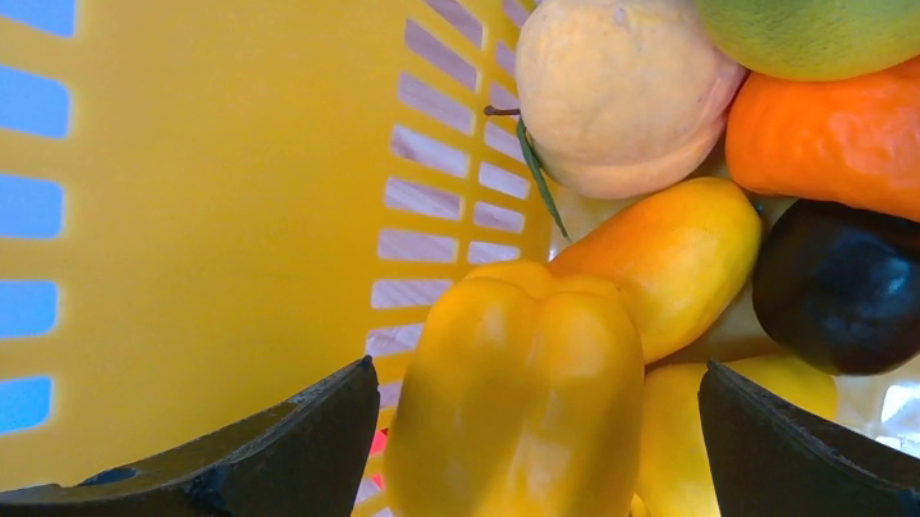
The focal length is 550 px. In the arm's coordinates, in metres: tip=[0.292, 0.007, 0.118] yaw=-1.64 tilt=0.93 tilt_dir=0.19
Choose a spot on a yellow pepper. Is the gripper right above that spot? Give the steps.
Yellow pepper: at (522, 420)
Spot straight below the gripper: (538, 374)
Gap right in the picture ≈ 0.002 m
Gap up in the picture ≈ -0.010 m
Picture right, in the arm's axes = (cos(yaw), sin(yaw)) = (cos(-1.64), sin(-1.64)) = (-0.069, -0.998)
Picture up, in the arm's axes = (-sin(yaw), cos(yaw)) = (0.998, -0.069)
Move = gap right · picture right + gap up · picture up = 0.002 · (-0.069, -0.998) + (-0.010) · (0.998, -0.069) = (-0.010, -0.001) m
New position = tip + move = (0.292, 0.007) + (-0.010, -0.001) = (0.282, 0.006) m
Distance to move = √((-0.010)² + (-0.001)²) = 0.010 m
Lined up (within 0.02 m)? 0.010 < 0.02, so yes
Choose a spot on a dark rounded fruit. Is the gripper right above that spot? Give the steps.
Dark rounded fruit: at (861, 286)
Spot straight below the gripper: (538, 374)
Gap right in the picture ≈ 0.085 m
Gap up in the picture ≈ 0.026 m
Picture right, in the arm's axes = (cos(yaw), sin(yaw)) = (cos(-1.64), sin(-1.64)) = (-0.069, -0.998)
Picture up, in the arm's axes = (-sin(yaw), cos(yaw)) = (0.998, -0.069)
Move = gap right · picture right + gap up · picture up = 0.085 · (-0.069, -0.998) + 0.026 · (0.998, -0.069) = (0.020, -0.087) m
New position = tip + move = (0.292, 0.007) + (0.020, -0.087) = (0.312, -0.080) m
Distance to move = √(0.020² + (-0.087)²) = 0.089 m
Lined up (within 0.02 m)? 0.089 ≥ 0.02, so no
